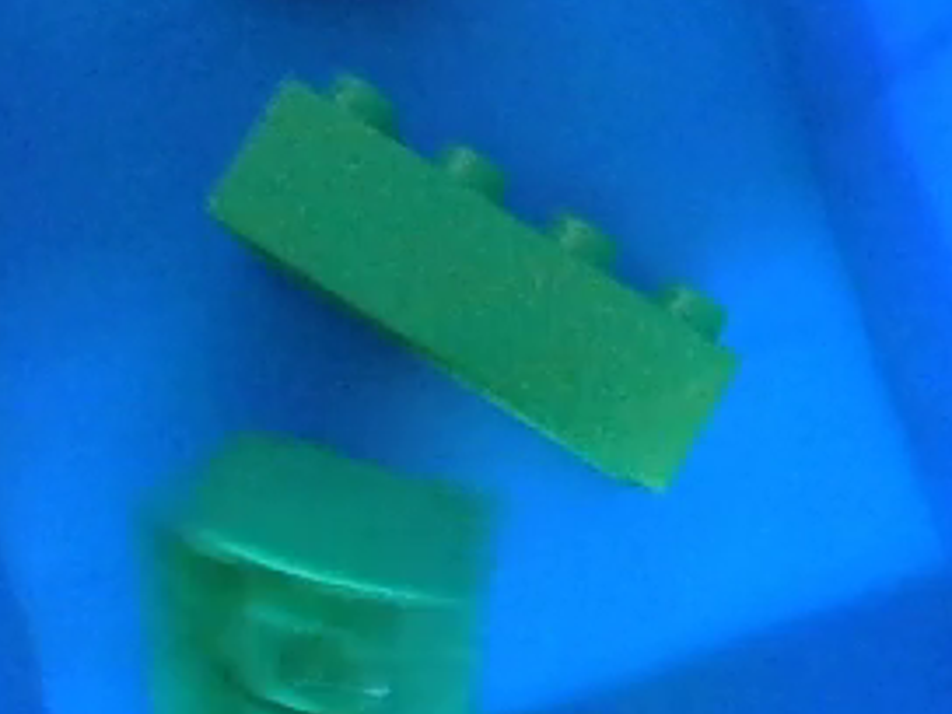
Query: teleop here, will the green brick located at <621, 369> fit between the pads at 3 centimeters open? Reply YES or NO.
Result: YES
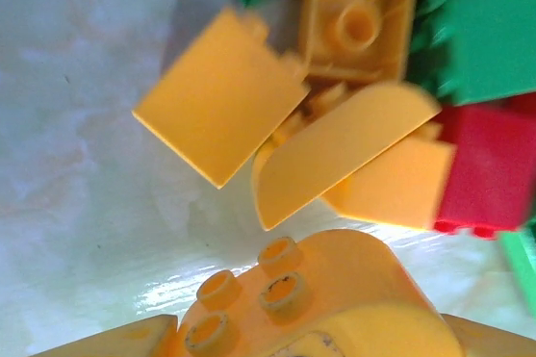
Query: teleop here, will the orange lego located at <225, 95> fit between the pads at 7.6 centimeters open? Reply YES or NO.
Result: YES
